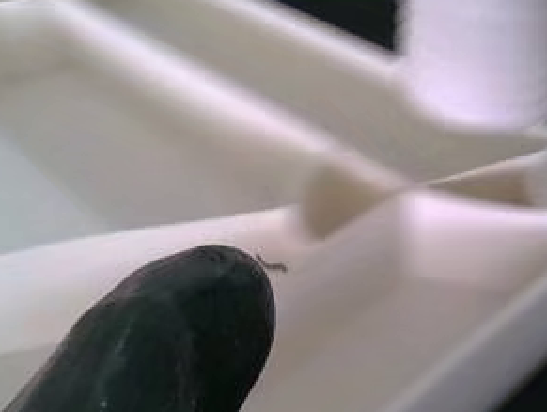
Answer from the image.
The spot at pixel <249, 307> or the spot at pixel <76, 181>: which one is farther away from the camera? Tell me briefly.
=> The spot at pixel <76, 181>.
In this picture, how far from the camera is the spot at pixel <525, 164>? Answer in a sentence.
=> I'd estimate 23 cm.
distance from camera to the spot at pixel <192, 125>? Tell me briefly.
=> 29 cm from the camera.
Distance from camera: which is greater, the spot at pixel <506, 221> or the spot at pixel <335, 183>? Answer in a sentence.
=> The spot at pixel <335, 183> is further.
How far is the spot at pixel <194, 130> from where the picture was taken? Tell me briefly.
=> Roughly 29 cm from the viewpoint.
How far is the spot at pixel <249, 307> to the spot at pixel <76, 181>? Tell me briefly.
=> About 19 cm, straight-line.
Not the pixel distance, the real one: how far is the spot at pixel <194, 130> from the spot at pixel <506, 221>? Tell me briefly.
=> Around 13 cm.
